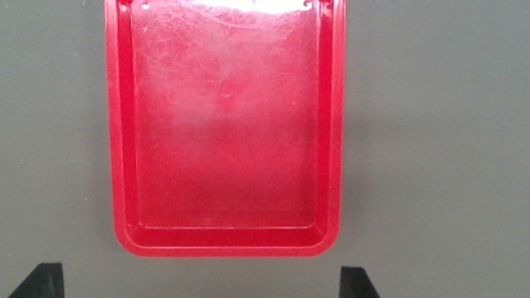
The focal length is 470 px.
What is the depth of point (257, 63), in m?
0.549
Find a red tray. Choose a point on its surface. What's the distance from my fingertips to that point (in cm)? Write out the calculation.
Where the fingertips would meet: at (206, 276), depth ≈ 16.4 cm
Red tray: at (227, 56), depth ≈ 54.8 cm
Forward = object depth - fingertip depth = 54.8 - 16.4 = 38.4 cm
Right of the fingertips ≈ -0.1 cm
Down from the fingertips ≈ -11.8 cm
Total distance = sqrt(forward^2 + right^2 + down^2) = sqrt(38.4^2 + (-0.1)^2 + (-11.8)^2) = 40.2 cm
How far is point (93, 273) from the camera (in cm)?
58.9
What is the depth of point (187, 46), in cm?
54.7
